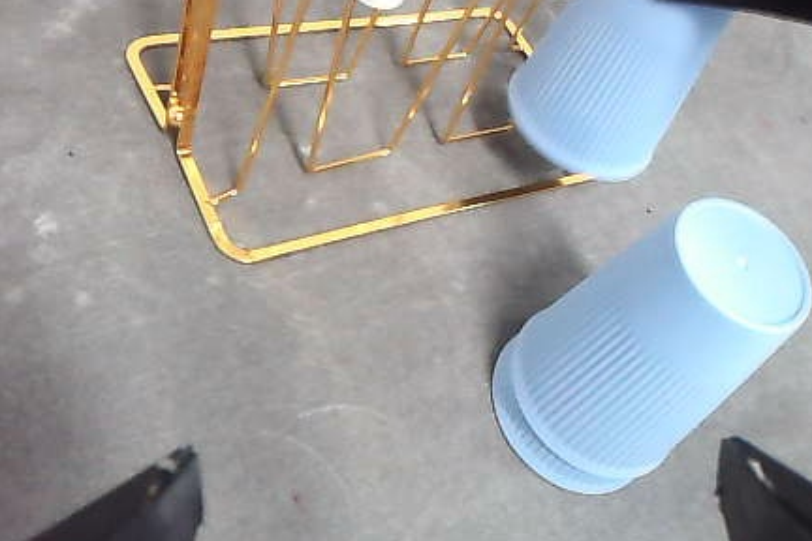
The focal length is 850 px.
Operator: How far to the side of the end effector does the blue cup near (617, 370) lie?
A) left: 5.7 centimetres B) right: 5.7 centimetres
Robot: B
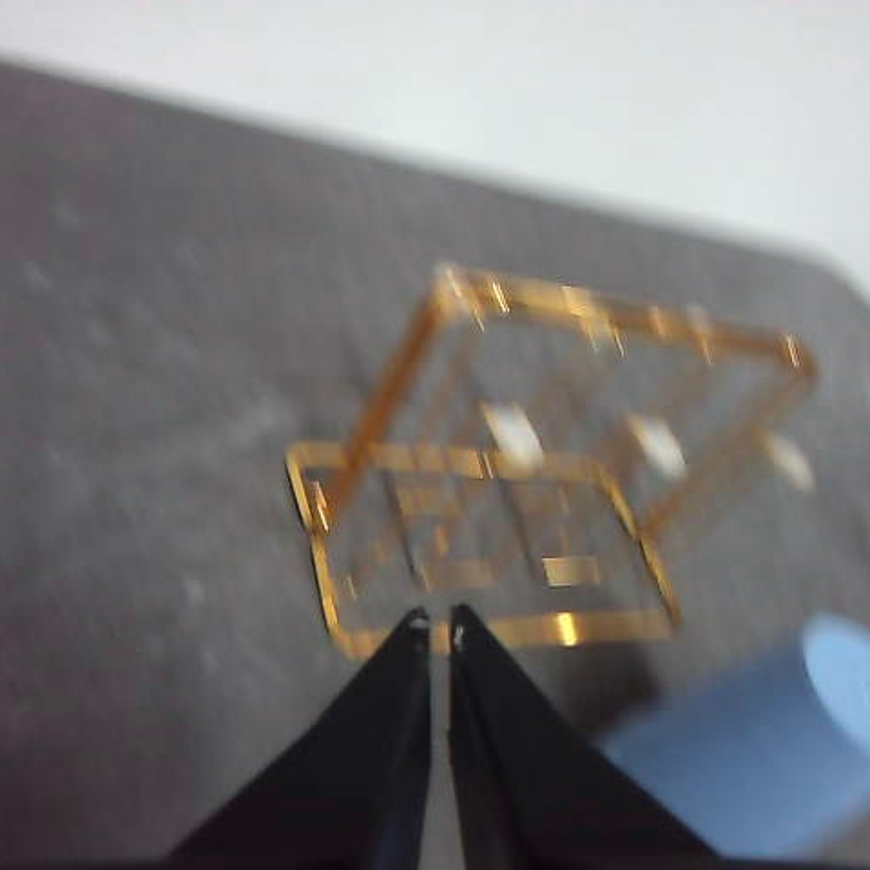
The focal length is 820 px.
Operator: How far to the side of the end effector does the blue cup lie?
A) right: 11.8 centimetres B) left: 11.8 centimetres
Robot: A
